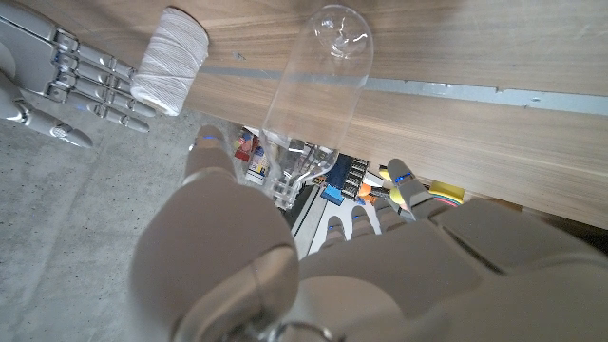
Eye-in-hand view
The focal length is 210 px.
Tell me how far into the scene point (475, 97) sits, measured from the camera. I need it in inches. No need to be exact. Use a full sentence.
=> Point (475, 97) lies at roughly 7 in from the camera.
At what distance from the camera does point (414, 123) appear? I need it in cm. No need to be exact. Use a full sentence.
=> Measured from the camera, point (414, 123) is 25 cm away.
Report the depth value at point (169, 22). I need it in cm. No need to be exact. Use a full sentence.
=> Seen from the camera, point (169, 22) lies at a depth of 22 cm.
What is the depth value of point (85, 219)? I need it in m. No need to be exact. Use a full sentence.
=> The estimated depth of point (85, 219) from the camera is 0.69 m.
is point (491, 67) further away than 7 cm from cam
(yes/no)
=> Yes.
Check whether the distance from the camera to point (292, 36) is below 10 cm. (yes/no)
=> No.
